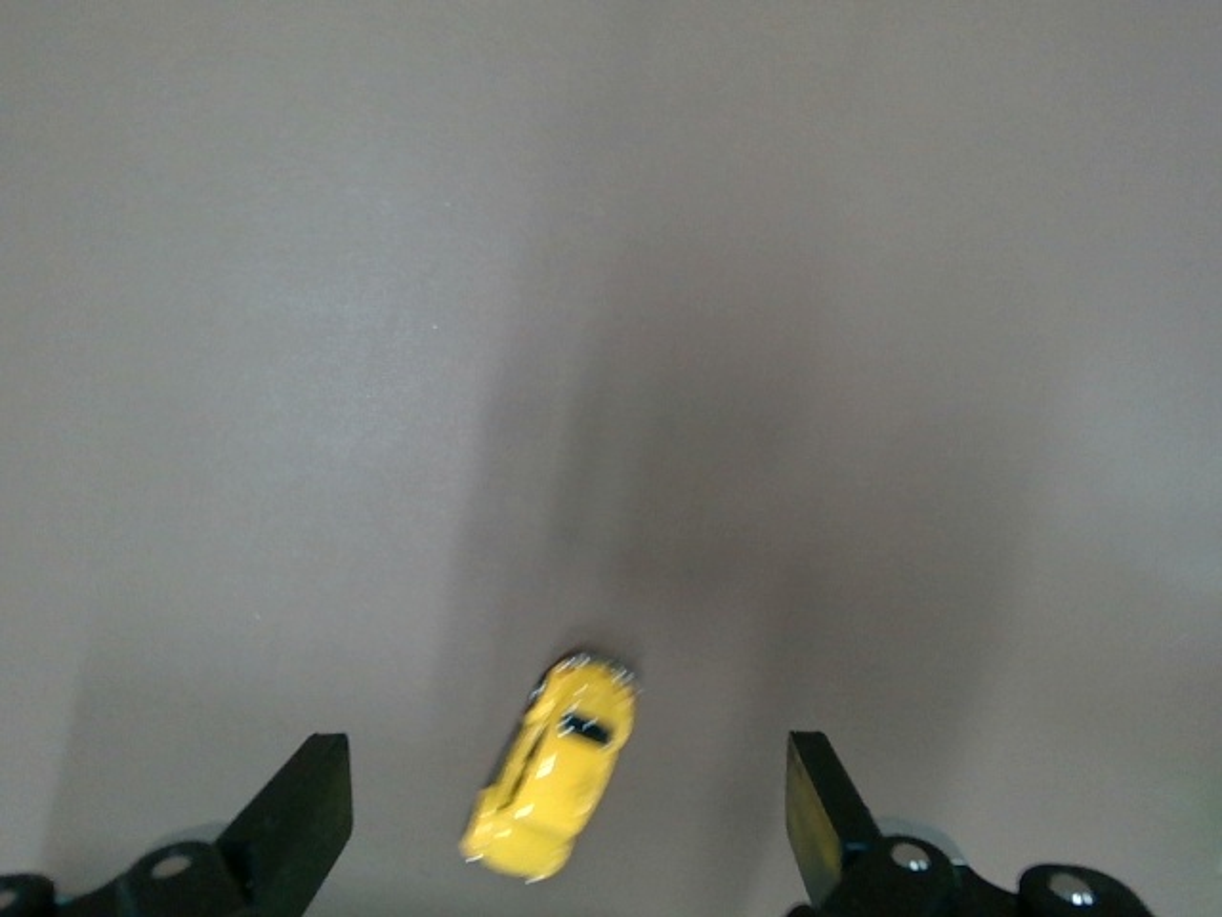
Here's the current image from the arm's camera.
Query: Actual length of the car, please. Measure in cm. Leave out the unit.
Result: 10.6
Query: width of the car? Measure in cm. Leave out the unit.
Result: 4.8
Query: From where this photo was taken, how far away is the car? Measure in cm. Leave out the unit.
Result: 32.1
